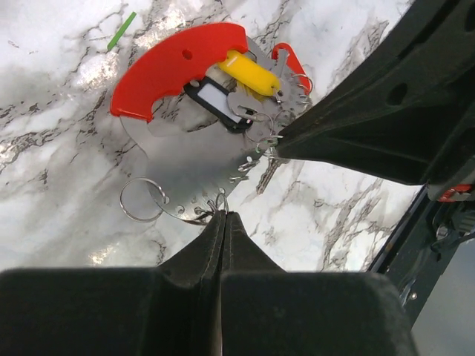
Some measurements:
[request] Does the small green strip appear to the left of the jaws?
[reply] Yep
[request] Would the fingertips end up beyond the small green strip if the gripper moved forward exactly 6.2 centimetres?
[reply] Nope
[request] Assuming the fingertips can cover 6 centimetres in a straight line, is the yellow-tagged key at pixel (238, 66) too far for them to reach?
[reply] Yep
